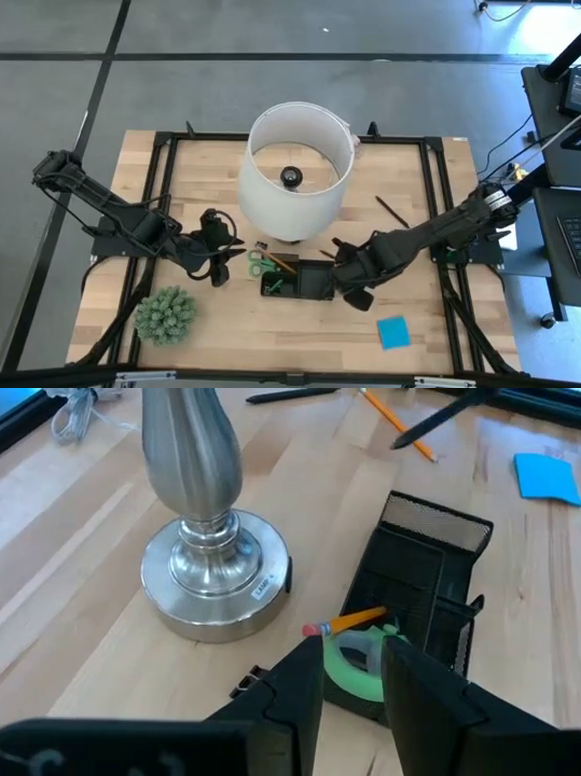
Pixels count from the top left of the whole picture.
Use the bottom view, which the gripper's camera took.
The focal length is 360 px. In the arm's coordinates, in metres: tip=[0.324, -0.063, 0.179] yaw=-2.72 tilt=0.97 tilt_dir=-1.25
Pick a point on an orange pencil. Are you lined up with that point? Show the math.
Orange pencil: at (346, 622)
Where the gripper would land if lowered straight down: (290, 763)
Gap right in the image ≈ 0.024 m
Gap up in the image ≈ 0.063 m
Image right, in the arm's axes = (cos(yaw), sin(yaw)) = (cos(-2.72), sin(-2.72)) = (-0.912, -0.409)
Image up, in the arm's axes = (-sin(yaw), cos(yaw)) = (0.409, -0.912)
Move = gap right × image right + gap up × image up = 0.024 × (-0.912, -0.409) + 0.063 × (0.409, -0.912) = (0.004, -0.067) m
Target = tip + move = (0.324, -0.063) + (0.004, -0.067) = (0.328, -0.130) m
Length of the move = √(0.004² + (-0.067)²) = 0.067 m
Lined up (within 0.02 m)? 0.067 ≥ 0.02, so no
